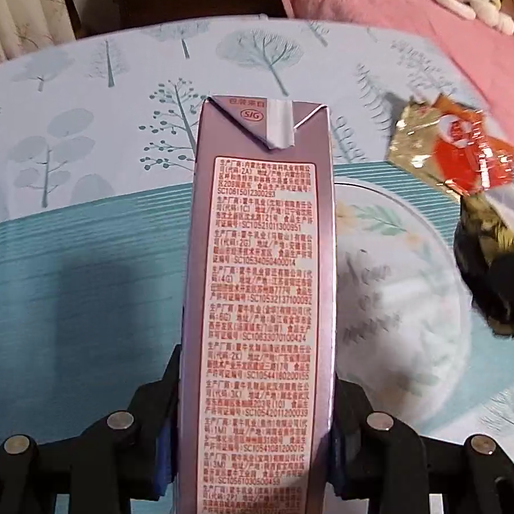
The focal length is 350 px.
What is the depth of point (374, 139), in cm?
30.4
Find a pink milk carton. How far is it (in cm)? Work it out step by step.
Location: (260, 326)
Edges: (181, 333), (334, 340)
Size in the image = sqrt((334 - 181)^2 + (340 - 333)^2) = 153 px
Actual size: about 3.8 cm
Distance from the camera = focal length * actual size / size in the image = 350 * 3.8 / 153 = 8.7 cm
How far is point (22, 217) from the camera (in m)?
0.235
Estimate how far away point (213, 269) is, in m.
0.088
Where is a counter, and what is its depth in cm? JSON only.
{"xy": [45, 291], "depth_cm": 21.8}
